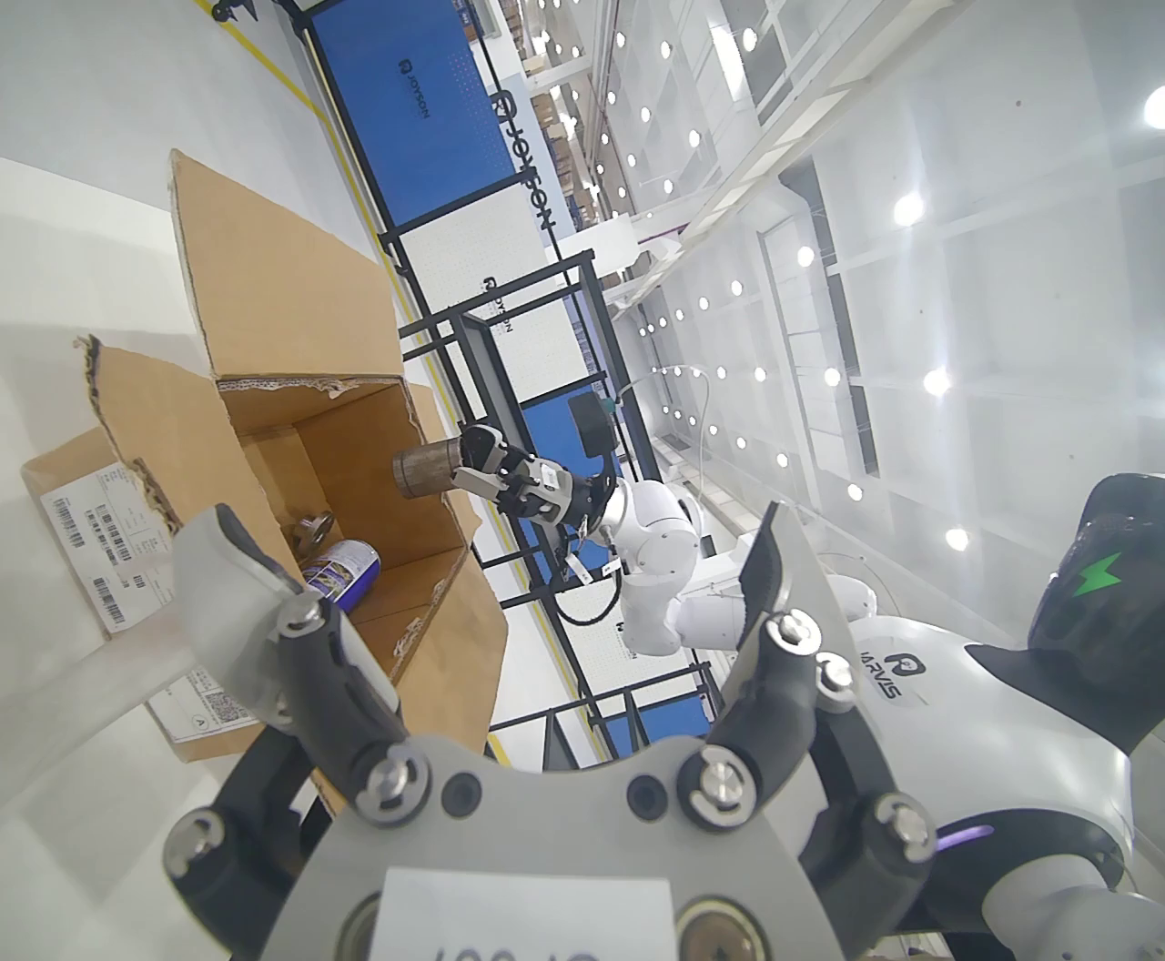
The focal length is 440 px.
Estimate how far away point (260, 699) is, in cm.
8.1
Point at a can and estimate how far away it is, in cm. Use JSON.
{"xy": [346, 569], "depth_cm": 45.1}
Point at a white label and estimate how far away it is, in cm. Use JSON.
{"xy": [103, 521], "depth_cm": 25.3}
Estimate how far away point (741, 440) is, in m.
6.486
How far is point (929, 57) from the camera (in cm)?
317.6
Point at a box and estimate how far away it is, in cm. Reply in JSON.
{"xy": [293, 369], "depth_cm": 29.9}
